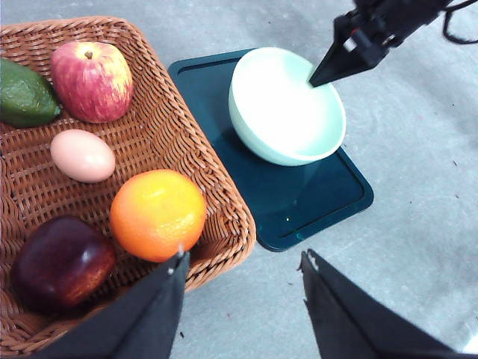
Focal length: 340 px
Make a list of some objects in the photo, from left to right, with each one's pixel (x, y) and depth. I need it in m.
1. green avocado: [28, 99], 0.301 m
2. dark purple fruit: [64, 260], 0.230 m
3. pink egg: [82, 155], 0.291 m
4. red apple: [92, 81], 0.302 m
5. orange fruit: [155, 214], 0.261 m
6. brown wicker basket: [158, 129], 0.348 m
7. dark blue tray: [287, 206], 0.378 m

